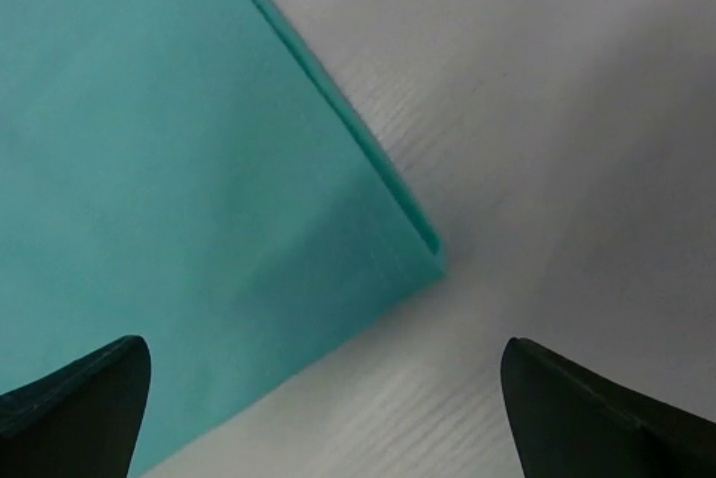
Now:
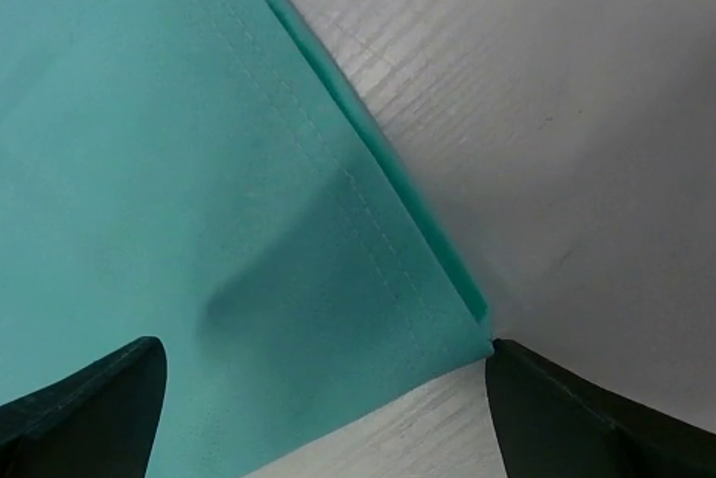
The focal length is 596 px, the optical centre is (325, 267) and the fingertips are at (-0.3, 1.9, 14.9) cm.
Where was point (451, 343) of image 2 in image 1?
[412, 273]
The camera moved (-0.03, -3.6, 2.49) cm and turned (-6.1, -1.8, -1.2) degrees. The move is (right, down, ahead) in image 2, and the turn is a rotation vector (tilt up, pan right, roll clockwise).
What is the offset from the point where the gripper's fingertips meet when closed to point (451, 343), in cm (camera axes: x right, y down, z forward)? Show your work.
Match in image 1: (412, 273)
Lens distortion: small
With the camera's turn undone = (412, 273) rotated by (6.1, 1.8, 1.2) degrees = (432, 211)
Shift in y = 211 − 343 = -132 px
Pixels from centre = 211 − 267 = -56 px
Depth = (focal length × move down − pixels from centre × move ahead) ÷ shift = (596 × (-3.6) − (-56) × 2.49) ÷ (-132) = (-2145.6 − (-139.44)) ÷ (-132) = -2006.16 ÷ (-132) = 15.2 cm
Right of the camera = (x − centre x) × depth ÷ focal length = (451 − 325) × 15.2 ÷ 596 = 3.2 cm
Down from the camera = (y − centre y) × depth ÷ focal length = (343 − 267) × 15.2 ÷ 596 = 1.9 cm
Offset = (right, down, depth) − fingertips = (3.2, 1.9, 15.2) − (-0.3, 1.9, 14.9) = (3.5, 0.0, 0.3) cm
Between the fingers? maybe
